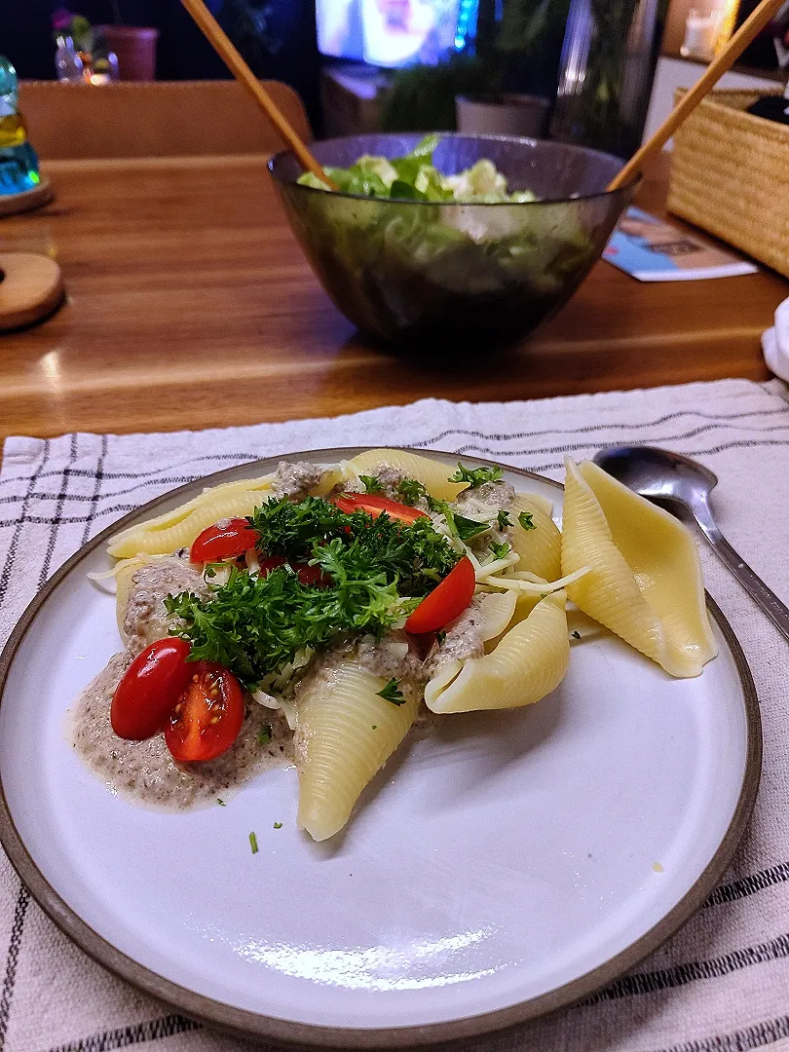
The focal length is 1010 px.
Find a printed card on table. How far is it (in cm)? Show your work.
Location: (666, 251)
Edges: (610, 239), (754, 273)
Span in pixels = sqrt((754 - 610)**2 + (273 - 239)**2) = 148 px
Real span ~ 10.5 cm
Distance = focal length * real span / span in pixels = 1010 * 10.5 / 148 = 71.7 cm
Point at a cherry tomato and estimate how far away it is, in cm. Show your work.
Location: (150, 689)
Edges: (122, 736), (180, 640)
Span in pixels = sqrt((180 - 122)**2 + (736 - 640)**2) = 112 px
Real span ~ 3.4 cm
Distance = focal length * real span / span in pixels = 1010 * 3.4 / 112 = 30.7 cm
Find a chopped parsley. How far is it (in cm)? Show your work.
Location: (306, 610)
Edges: (182, 638), (443, 537)
Span in pixels = sqrt((443 - 182)**2 + (638 - 537)**2) = 280 px
Real span ~ 8.8 cm
Distance = focal length * real span / span in pixels = 1010 * 8.8 / 280 = 31.7 cm
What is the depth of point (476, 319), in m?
0.52
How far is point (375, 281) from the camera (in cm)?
50.3
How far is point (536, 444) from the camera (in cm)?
48.7
